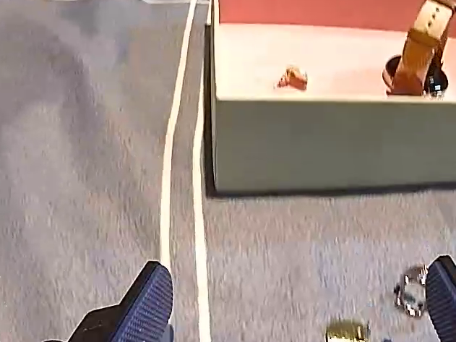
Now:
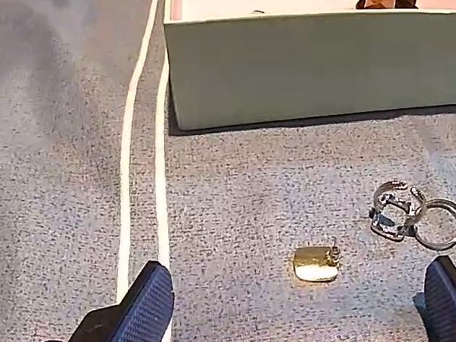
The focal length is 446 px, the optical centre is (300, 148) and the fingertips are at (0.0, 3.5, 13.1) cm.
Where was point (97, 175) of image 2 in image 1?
[135, 233]
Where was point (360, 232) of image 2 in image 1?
[386, 308]
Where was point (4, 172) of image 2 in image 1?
[40, 221]
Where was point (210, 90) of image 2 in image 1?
[253, 158]
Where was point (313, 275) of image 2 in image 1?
out of view
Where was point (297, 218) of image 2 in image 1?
[329, 292]
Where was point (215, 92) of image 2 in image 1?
[257, 162]
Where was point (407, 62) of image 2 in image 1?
[439, 147]
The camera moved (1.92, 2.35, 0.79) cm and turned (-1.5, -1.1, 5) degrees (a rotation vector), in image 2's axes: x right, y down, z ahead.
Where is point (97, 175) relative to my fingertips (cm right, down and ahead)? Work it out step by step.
In image 1: (135, 233)
Lens distortion: too large to triangulate
Estimated depth ≈ 15.4 cm
Right of the camera ≈ -7.6 cm
Down from the camera ≈ 1.0 cm
From the fingertips = (right, down, depth) - fingertips = (-7.6, 1.0, 15.4) - (0.0, 3.5, 13.1) = (-7.6, -2.5, 2.3) cm
Would the fingertips close on that exact spot? no
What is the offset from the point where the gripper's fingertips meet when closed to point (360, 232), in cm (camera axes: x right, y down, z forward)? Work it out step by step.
In image 1: (386, 308)
Lens distortion: too large to triangulate
Estimated depth ≈ 14.8 cm
Right of the camera = (x - centre x) × depth / focal length = (360 - 300) × 14.8 / 446 = 2.0 cm
Down from the camera = (y - centre y) × depth / focal length = (232 - 148) × 14.8 / 446 = 2.8 cm
From the fingertips = (right, down, depth) - fingertips = (2.0, 2.8, 14.8) - (0.0, 3.5, 13.1) = (2.0, -0.7, 1.7) cm
Would the fingertips close on that exact spot? no
